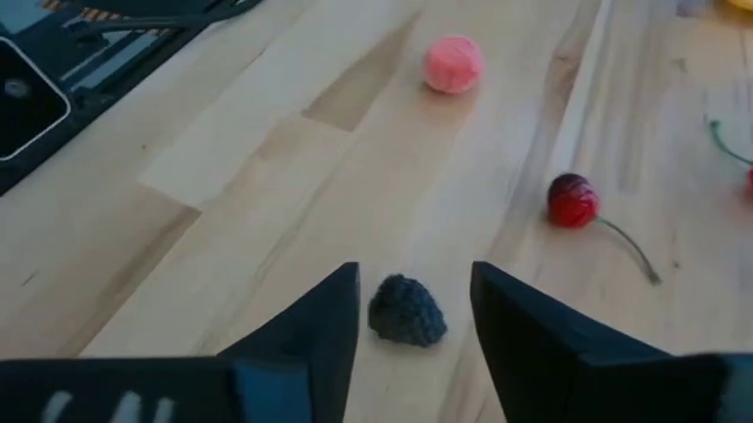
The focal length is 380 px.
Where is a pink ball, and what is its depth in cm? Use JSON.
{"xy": [453, 62], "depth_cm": 18.6}
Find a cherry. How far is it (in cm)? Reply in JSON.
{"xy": [571, 201], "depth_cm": 15.0}
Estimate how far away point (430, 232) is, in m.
0.159
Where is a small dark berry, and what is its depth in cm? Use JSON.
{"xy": [406, 311], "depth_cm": 12.5}
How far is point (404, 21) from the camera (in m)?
0.243
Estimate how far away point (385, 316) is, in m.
0.128
